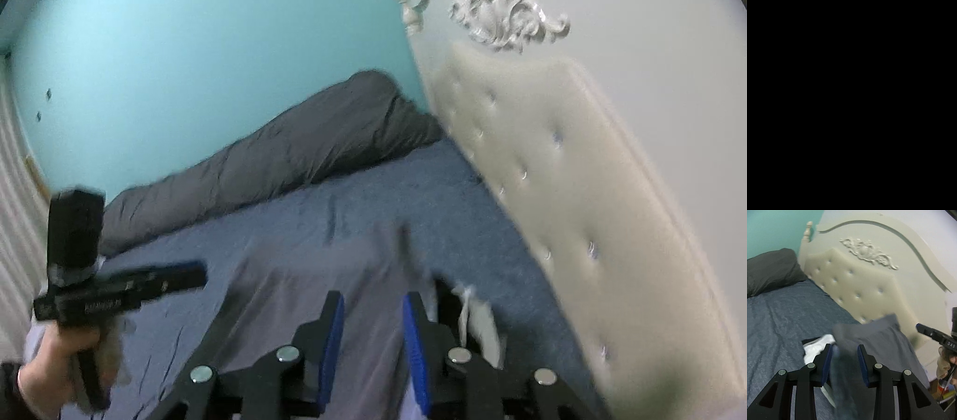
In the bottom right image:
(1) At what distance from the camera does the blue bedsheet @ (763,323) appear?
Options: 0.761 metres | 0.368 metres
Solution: 0.368 metres
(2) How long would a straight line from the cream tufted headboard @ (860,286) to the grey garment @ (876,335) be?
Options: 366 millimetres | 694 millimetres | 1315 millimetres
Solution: 366 millimetres
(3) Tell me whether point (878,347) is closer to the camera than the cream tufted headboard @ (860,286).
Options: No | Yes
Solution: Yes
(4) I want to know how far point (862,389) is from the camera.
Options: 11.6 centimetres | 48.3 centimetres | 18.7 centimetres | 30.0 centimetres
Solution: 11.6 centimetres
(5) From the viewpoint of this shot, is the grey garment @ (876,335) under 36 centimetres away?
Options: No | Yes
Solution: Yes
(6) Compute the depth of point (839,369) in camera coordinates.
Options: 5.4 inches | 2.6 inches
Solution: 5.4 inches
